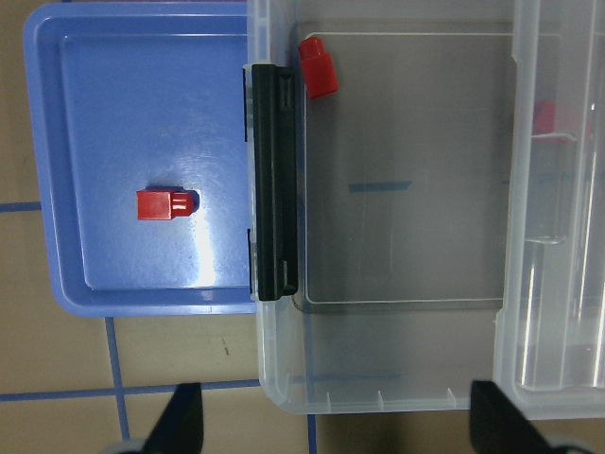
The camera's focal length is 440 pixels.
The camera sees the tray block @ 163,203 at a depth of 478mm.
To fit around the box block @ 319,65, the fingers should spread 33mm.
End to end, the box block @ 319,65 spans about 61mm.
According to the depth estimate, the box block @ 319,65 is 450mm from the camera.
